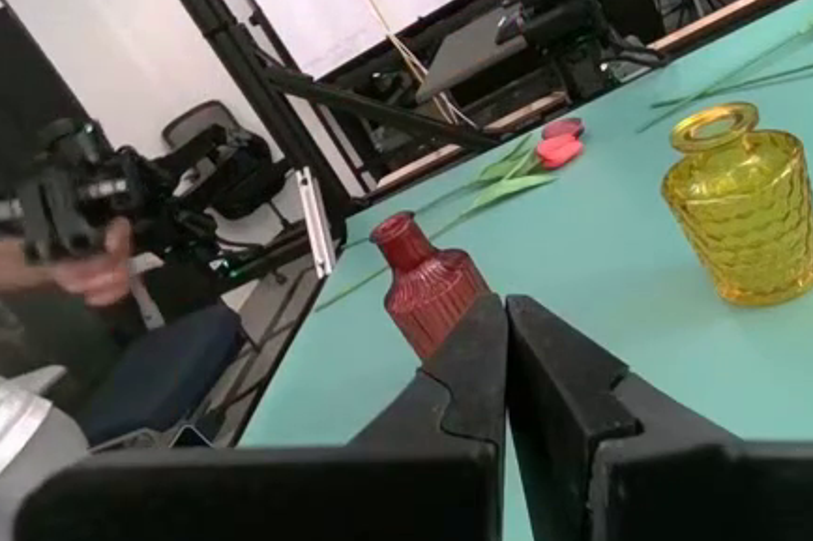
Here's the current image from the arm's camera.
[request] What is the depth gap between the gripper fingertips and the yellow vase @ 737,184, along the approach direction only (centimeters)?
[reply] About 18.5 cm, forward only.
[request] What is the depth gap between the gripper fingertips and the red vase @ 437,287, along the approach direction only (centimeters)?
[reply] About 20.6 cm, forward only.
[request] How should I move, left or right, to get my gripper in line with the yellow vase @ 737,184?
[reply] Right, judging by the image.
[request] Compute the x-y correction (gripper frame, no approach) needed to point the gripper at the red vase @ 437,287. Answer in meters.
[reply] In the gripper's frame, pointing the fingers straight at the red vase @ 437,287 calls for a shift of 0.021 m left and 0.101 m down.
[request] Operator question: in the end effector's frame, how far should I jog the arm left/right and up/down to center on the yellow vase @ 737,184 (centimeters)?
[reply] Move the gripper 12.5 cm right and 3.4 cm down.
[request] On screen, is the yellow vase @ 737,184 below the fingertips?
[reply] No.
